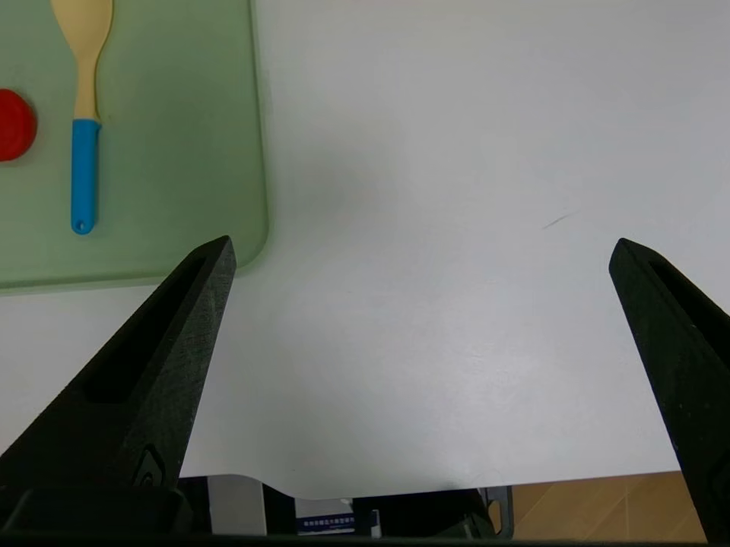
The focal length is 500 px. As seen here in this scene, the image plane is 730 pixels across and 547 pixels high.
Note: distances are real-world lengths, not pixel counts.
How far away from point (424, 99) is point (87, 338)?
293 millimetres

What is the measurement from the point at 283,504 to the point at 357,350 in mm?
133

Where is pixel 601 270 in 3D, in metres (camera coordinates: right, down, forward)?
(0.171, -0.002, 0.350)

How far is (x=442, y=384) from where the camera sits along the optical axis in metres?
0.354

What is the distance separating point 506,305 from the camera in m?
0.352

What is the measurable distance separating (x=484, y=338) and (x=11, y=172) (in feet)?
1.159

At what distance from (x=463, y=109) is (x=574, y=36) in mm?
96

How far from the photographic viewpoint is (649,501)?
1126 millimetres

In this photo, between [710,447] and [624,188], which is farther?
[624,188]

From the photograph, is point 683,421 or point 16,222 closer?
point 683,421

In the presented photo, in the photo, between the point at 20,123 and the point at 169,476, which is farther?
the point at 20,123

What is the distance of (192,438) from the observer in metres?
0.358

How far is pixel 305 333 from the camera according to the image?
0.354 meters

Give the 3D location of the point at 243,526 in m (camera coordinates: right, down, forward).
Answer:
(-0.092, 0.193, 0.374)

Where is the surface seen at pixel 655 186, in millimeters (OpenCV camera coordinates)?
(209, -63, 348)

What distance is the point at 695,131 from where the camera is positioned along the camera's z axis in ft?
1.141

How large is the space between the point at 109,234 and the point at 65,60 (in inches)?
4.88

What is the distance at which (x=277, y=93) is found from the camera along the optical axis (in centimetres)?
34.9

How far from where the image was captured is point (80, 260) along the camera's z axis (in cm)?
35.1

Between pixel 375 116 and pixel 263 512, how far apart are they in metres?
0.304

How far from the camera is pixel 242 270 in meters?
0.352
